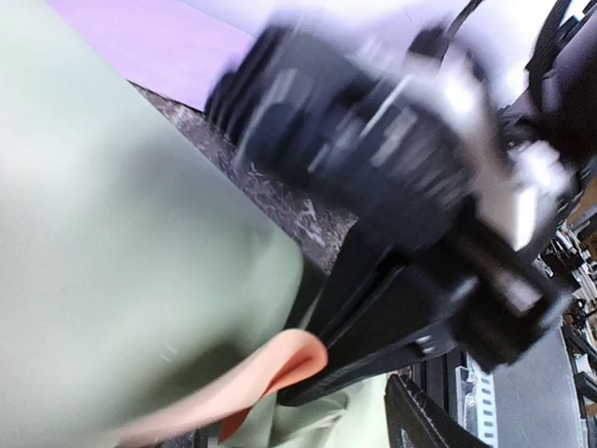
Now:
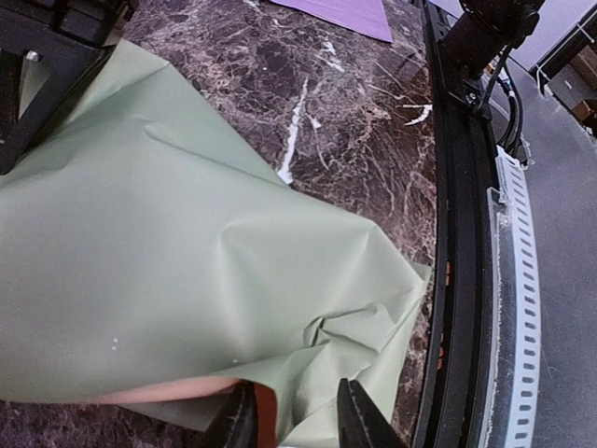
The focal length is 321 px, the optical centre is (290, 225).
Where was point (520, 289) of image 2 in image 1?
out of view
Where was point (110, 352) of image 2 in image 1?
out of view
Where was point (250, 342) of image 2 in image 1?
out of view
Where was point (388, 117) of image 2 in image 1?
hidden
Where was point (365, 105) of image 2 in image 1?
hidden
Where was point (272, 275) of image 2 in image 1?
out of view
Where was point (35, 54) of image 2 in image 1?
moved
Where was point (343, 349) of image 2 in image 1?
out of view
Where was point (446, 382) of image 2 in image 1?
out of view
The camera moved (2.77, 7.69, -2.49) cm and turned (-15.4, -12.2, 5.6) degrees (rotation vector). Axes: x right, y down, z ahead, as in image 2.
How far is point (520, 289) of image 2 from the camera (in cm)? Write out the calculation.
In image 1: out of view, so can't triangulate
Depth by eye ≈ 20.9 cm
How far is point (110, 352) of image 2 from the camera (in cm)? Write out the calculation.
In image 1: out of view, so can't triangulate
Depth by eye ≈ 10.4 cm
